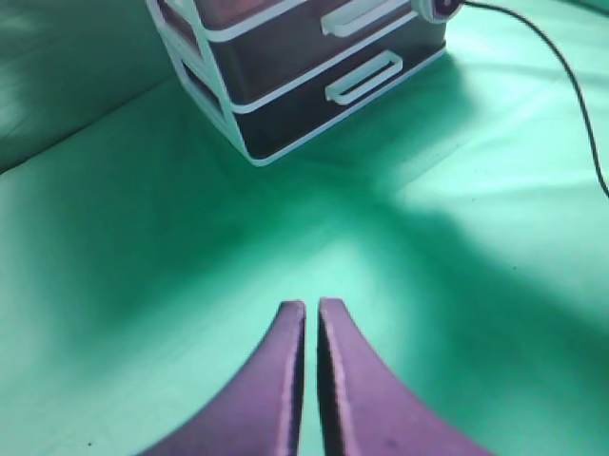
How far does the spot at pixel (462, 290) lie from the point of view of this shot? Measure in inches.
It's roughly 18.6 inches from the lens.

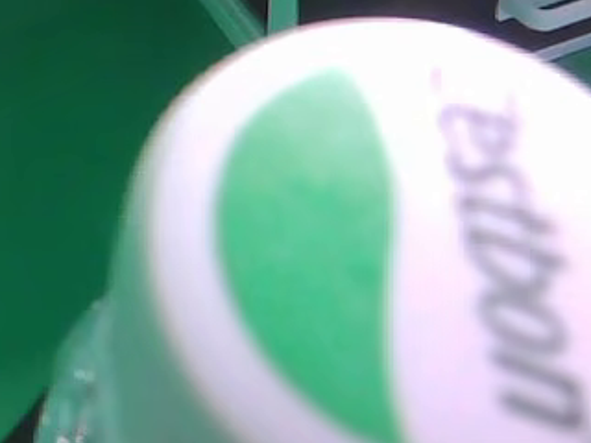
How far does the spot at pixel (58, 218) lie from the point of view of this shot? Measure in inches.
It's roughly 18.5 inches from the lens.

